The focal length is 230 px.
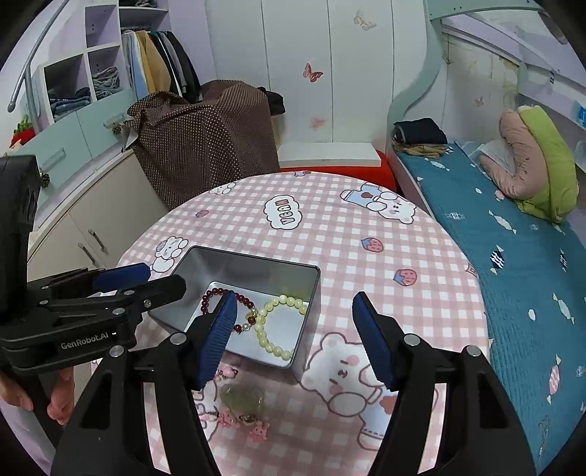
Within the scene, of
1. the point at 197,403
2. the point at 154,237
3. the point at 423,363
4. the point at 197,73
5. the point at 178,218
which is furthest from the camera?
the point at 197,73

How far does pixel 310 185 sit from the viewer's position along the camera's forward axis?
0.425 m

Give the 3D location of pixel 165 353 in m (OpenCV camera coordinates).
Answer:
(-0.045, 0.041, 0.063)

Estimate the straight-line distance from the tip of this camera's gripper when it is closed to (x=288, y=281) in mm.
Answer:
93

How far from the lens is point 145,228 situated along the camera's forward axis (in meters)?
0.892

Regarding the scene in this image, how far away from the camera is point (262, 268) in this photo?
21.9 cm

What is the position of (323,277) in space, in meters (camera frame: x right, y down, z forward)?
(0.037, 0.047, 0.267)

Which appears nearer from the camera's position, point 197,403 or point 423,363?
point 423,363

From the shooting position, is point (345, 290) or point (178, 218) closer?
point (345, 290)

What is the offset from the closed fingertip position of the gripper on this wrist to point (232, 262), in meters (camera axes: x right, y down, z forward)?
(-0.063, -0.011, 0.099)

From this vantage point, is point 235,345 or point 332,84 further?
point 332,84

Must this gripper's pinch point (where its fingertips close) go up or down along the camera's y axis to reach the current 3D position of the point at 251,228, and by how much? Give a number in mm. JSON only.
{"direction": "up", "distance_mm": 52}

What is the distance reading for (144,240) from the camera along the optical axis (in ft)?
1.183

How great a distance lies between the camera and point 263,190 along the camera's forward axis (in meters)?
0.431

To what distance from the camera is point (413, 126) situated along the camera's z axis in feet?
3.536

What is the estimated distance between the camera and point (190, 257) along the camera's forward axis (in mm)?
231

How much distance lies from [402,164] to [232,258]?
119.8 centimetres

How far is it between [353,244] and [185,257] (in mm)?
213

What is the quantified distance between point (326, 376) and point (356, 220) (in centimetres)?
22.9

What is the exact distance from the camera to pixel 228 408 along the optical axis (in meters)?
0.160

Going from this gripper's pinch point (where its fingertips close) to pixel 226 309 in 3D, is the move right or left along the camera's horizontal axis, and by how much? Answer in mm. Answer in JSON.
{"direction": "left", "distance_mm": 33}

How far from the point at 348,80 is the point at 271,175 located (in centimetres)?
113.5

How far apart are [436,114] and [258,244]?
1.551 m

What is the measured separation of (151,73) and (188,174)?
62.8cm

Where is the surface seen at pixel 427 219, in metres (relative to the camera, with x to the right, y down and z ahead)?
(0.219, -0.030, 0.320)

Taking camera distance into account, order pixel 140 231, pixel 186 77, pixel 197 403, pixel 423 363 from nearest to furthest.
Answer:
pixel 423 363 < pixel 197 403 < pixel 140 231 < pixel 186 77

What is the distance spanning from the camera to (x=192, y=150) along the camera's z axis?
76.0cm
